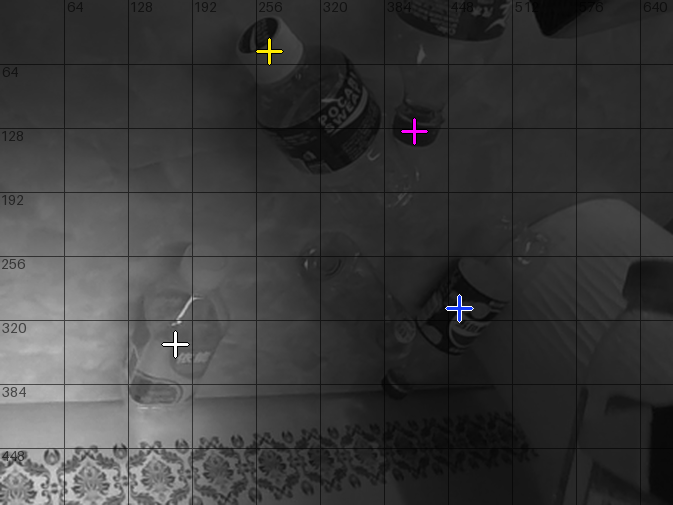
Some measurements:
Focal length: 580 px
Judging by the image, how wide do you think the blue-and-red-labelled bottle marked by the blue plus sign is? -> roughly 5.8 centimeters
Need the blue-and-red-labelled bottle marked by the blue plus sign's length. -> roughly 9.4 centimeters
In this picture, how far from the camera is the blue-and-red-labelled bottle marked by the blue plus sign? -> roughly 53.6 centimeters
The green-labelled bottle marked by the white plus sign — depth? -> roughly 41.8 centimeters
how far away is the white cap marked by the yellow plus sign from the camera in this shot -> roughly 29.8 centimeters
